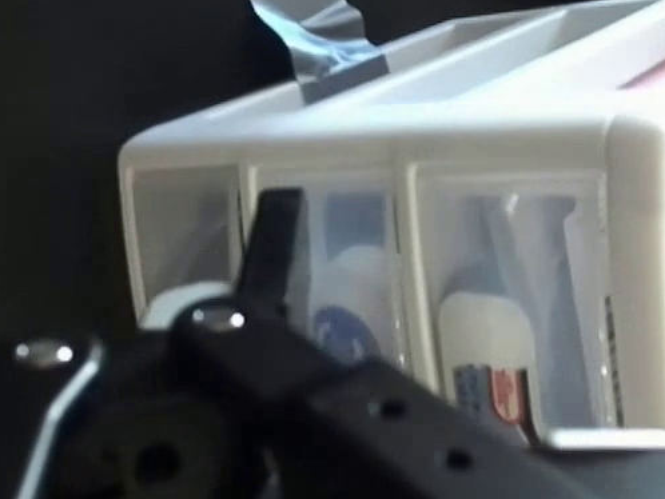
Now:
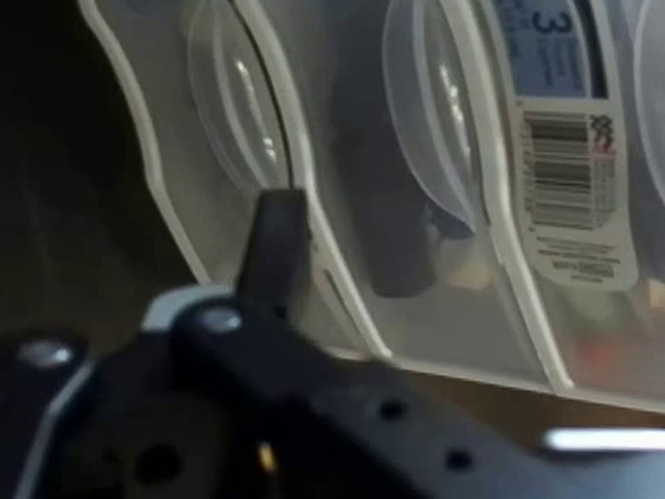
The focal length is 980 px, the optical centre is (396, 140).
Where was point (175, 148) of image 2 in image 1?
hidden
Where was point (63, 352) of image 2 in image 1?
on the gripper
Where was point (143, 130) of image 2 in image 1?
hidden
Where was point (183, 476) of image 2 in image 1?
on the gripper
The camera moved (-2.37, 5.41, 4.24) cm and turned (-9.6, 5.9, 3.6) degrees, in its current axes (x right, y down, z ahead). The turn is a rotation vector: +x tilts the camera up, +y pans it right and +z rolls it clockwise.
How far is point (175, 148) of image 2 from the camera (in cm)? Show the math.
Same point in image 1: hidden, so can't triangulate
Depth by eye ≈ 26.7 cm
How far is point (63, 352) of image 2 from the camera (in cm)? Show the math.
Same point in image 1: it moves with the camera, so can't triangulate
Depth by eye ≈ 10.8 cm
